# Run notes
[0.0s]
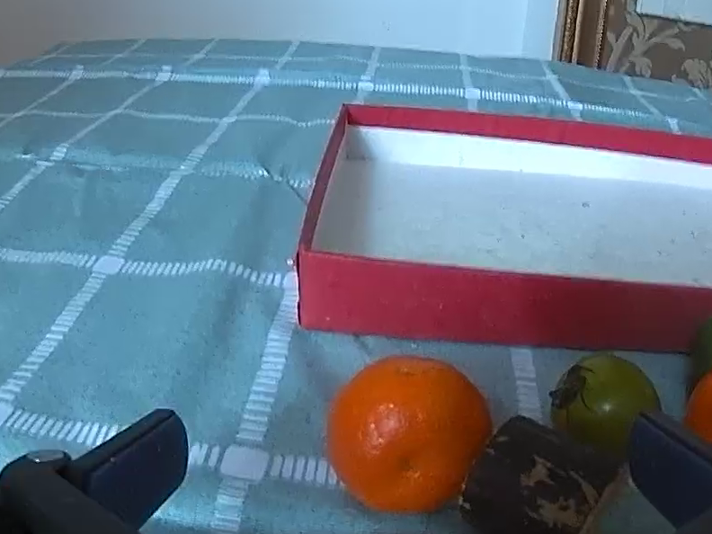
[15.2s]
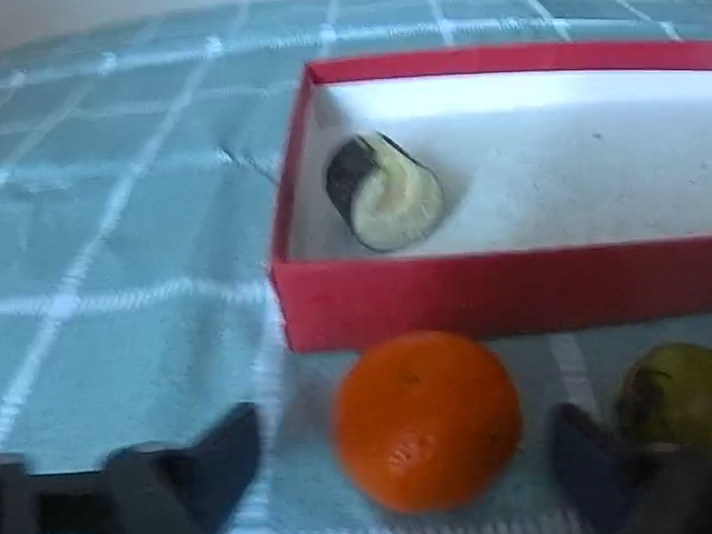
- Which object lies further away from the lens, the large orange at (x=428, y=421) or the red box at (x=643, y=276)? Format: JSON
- {"answer": "red box"}
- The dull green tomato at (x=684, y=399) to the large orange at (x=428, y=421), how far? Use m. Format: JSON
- {"answer_m": 0.059}
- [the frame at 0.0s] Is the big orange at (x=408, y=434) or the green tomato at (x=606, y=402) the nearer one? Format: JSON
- {"answer": "big orange"}
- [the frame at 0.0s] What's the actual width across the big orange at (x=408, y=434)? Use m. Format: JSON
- {"answer_m": 0.039}
